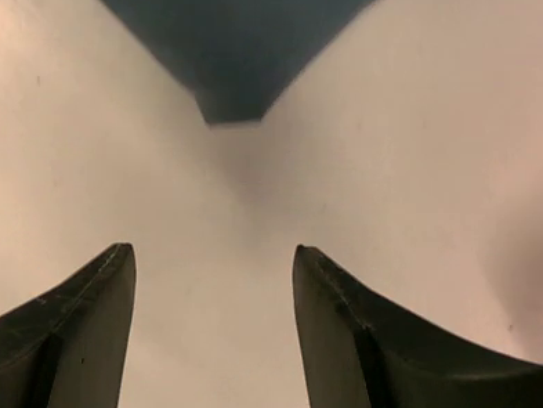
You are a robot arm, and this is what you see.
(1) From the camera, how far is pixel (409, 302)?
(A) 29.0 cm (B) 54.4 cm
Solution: A
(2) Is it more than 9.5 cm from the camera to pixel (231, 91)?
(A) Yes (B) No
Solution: A
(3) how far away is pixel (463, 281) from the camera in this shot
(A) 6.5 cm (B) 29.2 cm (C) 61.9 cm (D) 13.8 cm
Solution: B
